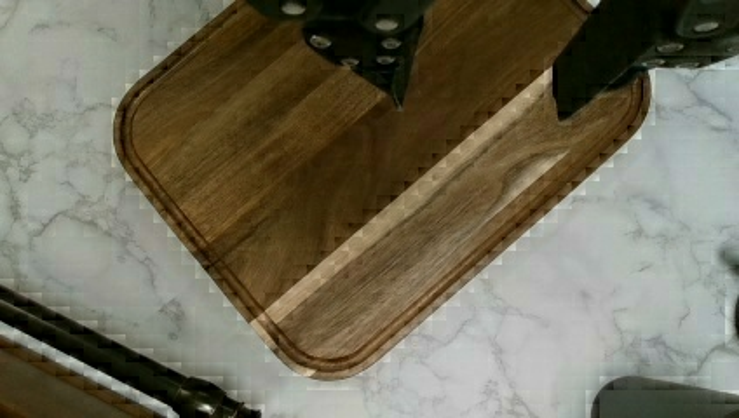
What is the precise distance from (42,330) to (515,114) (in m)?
0.391

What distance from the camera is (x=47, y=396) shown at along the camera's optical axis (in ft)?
1.255

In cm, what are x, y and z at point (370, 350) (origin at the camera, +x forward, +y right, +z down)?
(42.9, -0.6, 11.7)

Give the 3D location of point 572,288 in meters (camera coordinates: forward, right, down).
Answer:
(0.451, 0.163, 0.071)

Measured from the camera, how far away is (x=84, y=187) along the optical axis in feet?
1.537

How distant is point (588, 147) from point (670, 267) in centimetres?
12.2

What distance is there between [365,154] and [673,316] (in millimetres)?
290

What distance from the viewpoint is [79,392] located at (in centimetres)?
41.4

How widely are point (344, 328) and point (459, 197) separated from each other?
142mm

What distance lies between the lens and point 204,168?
1.491 ft

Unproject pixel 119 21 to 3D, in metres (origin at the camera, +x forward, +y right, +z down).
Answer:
(0.498, -0.238, -0.168)

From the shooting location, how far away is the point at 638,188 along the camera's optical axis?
1.518 ft

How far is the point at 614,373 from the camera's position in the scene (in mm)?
442

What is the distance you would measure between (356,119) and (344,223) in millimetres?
90

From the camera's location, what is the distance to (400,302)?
434mm

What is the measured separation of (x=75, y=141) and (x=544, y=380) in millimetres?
450

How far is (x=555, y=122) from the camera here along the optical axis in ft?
1.493

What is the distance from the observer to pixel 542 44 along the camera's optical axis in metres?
0.463
